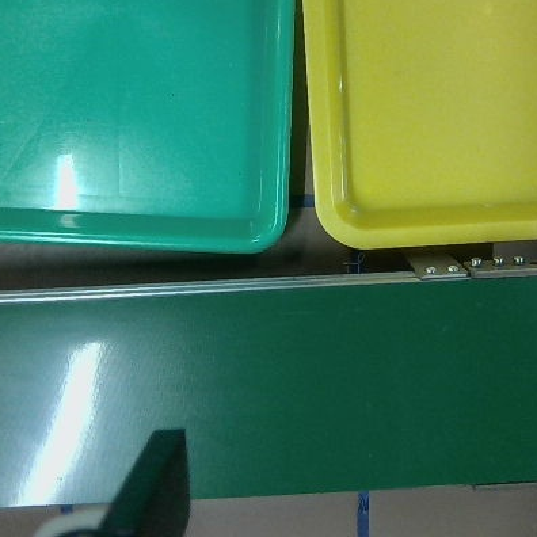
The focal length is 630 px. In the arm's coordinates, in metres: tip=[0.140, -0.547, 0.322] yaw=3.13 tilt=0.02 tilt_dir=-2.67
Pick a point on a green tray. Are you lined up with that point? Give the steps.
Green tray: pixel (110, 25)
Going straight down, the gripper lands at: (339, 243)
Error right in the image ≈ -0.160 m
Error up in the image ≈ 0.164 m
Image right, in the arm's axes = (cos(yaw), sin(yaw)) = (cos(3.13), sin(3.13)) = (-1.000, 0.012)
Image up, in the arm's axes = (-sin(yaw), cos(yaw)) = (-0.012, -1.000)
Move = error right · image right + error up · image up = -0.160 · (-1.000, 0.012) + 0.164 · (-0.012, -1.000) = (0.158, -0.166) m
New position = tip + move = (0.140, -0.547) + (0.158, -0.166) = (0.298, -0.713) m
Distance to move = √(0.158² + (-0.166)²) = 0.229 m
Lined up (within 0.02 m)? 0.229 ≥ 0.02, so no
